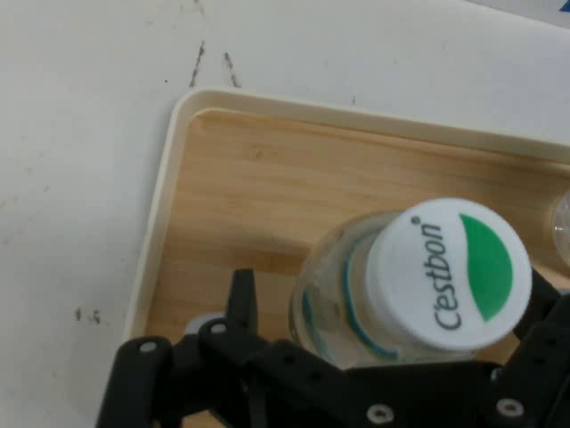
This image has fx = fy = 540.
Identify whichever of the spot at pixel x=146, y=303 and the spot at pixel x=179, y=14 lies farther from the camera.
The spot at pixel x=179, y=14
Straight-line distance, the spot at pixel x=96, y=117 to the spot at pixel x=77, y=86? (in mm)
22 millimeters
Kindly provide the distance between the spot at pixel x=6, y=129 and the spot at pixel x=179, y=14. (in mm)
122 millimeters
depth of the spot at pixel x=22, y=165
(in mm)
305 millimeters
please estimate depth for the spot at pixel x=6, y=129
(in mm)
310 millimeters
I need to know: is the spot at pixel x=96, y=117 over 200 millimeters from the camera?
Yes
